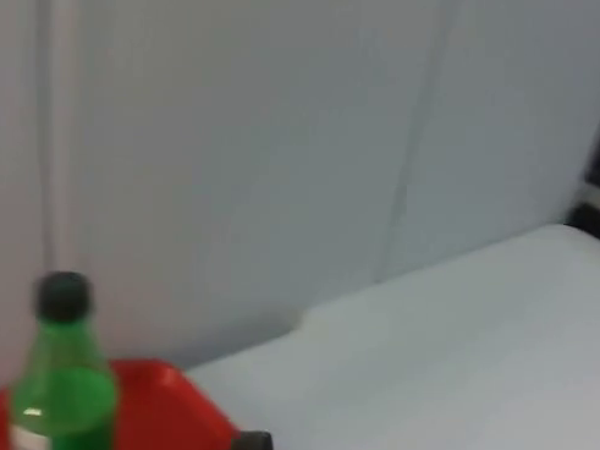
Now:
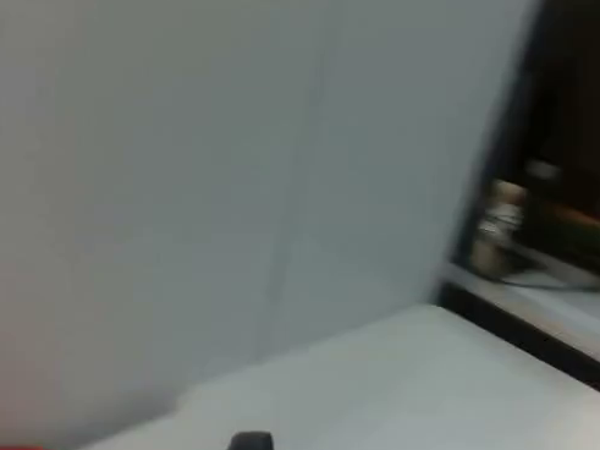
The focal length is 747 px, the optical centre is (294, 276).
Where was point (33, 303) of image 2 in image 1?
[157, 215]
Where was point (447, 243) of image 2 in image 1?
[584, 157]
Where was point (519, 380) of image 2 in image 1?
out of view
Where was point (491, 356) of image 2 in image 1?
out of view
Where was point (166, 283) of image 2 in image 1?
[289, 196]
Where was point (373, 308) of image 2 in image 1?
[498, 228]
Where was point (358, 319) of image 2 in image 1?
[482, 239]
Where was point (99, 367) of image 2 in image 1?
[220, 283]
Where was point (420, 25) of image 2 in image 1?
out of view
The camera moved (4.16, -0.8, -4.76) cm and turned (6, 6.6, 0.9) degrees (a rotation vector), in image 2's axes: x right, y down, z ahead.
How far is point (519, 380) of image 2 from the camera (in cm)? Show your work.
In image 1: out of view, so can't triangulate
Depth by eye ≈ 104.4 cm
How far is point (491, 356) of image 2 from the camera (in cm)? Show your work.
In image 1: out of view, so can't triangulate
Depth by eye ≈ 109.2 cm
